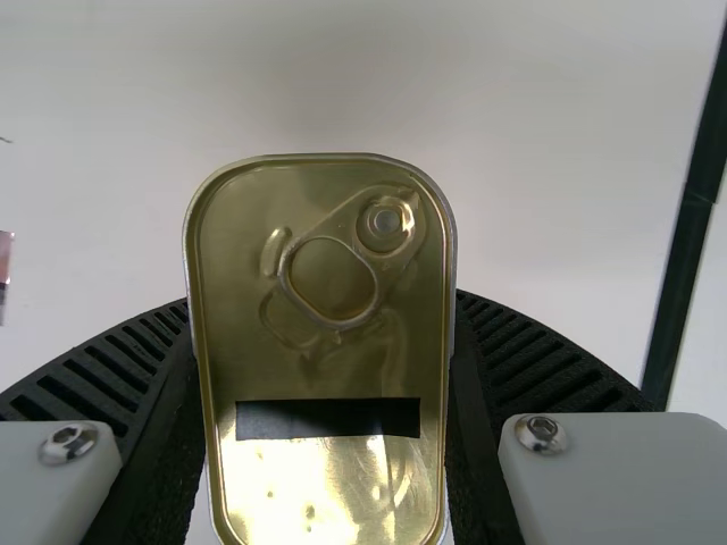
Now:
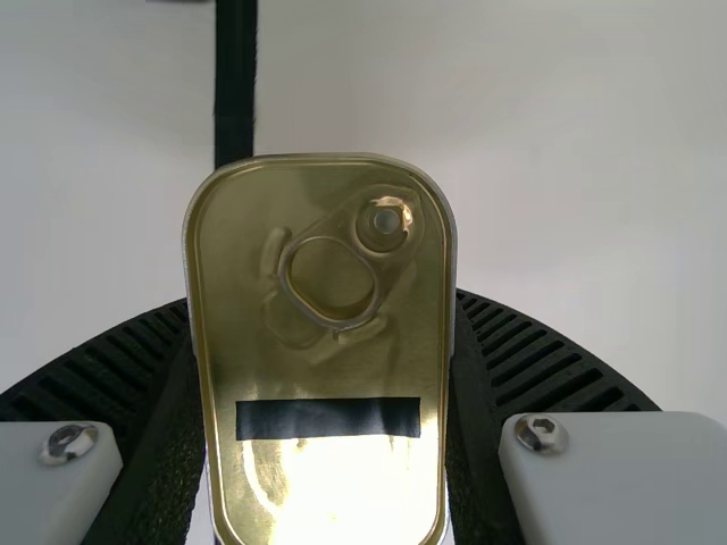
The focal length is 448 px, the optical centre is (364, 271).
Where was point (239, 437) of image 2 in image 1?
moved
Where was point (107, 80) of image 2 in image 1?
out of view
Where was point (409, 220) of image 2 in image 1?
moved
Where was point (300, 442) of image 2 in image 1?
moved
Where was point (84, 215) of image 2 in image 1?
[587, 73]
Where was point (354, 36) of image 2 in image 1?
out of view
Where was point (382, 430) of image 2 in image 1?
moved
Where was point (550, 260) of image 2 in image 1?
out of view
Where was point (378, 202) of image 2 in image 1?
moved
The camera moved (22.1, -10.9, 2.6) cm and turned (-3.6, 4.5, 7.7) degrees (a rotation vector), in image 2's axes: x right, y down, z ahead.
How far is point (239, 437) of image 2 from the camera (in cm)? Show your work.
Same point in image 1: it moved, so can't triangulate
Depth ~ 9.3 cm
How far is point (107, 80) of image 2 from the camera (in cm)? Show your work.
Same point in image 1: out of view, so can't triangulate
Depth ~ 20.5 cm
